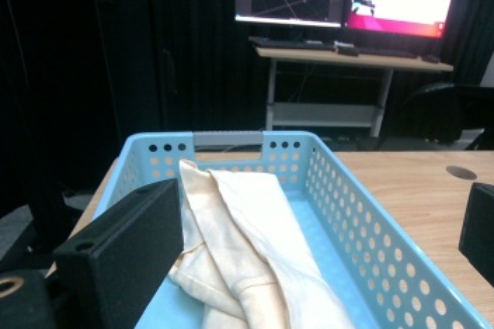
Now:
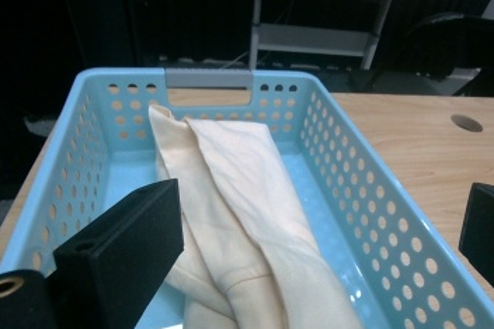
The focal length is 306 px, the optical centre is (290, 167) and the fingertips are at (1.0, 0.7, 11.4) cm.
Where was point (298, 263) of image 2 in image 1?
[300, 277]
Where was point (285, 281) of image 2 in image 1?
[288, 287]
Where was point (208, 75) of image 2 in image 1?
[227, 135]
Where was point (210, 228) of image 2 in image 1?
[226, 250]
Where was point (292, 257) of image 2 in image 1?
[295, 273]
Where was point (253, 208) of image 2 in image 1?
[262, 235]
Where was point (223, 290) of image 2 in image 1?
[236, 295]
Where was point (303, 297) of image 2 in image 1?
[303, 300]
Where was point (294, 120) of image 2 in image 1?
[299, 171]
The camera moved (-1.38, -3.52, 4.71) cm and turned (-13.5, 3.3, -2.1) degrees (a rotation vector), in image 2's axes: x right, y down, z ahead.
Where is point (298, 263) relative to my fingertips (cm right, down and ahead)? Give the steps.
Same point in image 1: (300, 277)
Lens distortion: small
Corrected for the turn = (300, 277) rotated by (13.5, -3.3, 2.1) degrees = (280, 201)
Shift in y = 201 - 263 = -62 px
Pixels from centre = 201 - 167 = 34 px
Depth = (focal length * move down - pixels from centre * move ahead) / shift = (306 * (-3.52) - 34 * 4.71) / (-62) = (-1077.12 - 160.14) / (-62) = -1237.26 / (-62) = 20.0 cm
Right of the camera = (x - centre x) * depth / focal length = (298 - 290) * 20.0 / 306 = 0.5 cm
Down from the camera = (y - centre y) * depth / focal length = (263 - 167) * 20.0 / 306 = 6.3 cm
Offset = (right, down, depth) - fingertips = (0.5, 6.3, 20.0) - (1.0, 0.7, 11.4) = (-0.5, 5.6, 8.6) cm
Would closing now pinch that exact spot? no
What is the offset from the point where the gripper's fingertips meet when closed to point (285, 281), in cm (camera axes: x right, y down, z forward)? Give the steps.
Same point in image 1: (288, 287)
Lens distortion: small
Corrected for the turn = (288, 287) rotated by (13.5, -3.3, 2.1) degrees = (268, 209)
Shift in y = 209 - 281 = -72 px
Pixels from centre = 209 - 167 = 42 px
Depth = (focal length * move down - pixels from centre * move ahead) / shift = (306 * (-3.52) - 42 * 4.71) / (-72) = (-1077.12 - 197.82) / (-72) = -1274.94 / (-72) = 17.7 cm
Right of the camera = (x - centre x) * depth / focal length = (285 - 290) * 17.7 / 306 = -0.3 cm
Down from the camera = (y - centre y) * depth / focal length = (281 - 167) * 17.7 / 306 = 6.6 cm
Offset = (right, down, depth) - fingertips = (-0.3, 6.6, 17.7) - (1.0, 0.7, 11.4) = (-1.3, 5.9, 6.3) cm
Would closing now pinch that exact spot? no
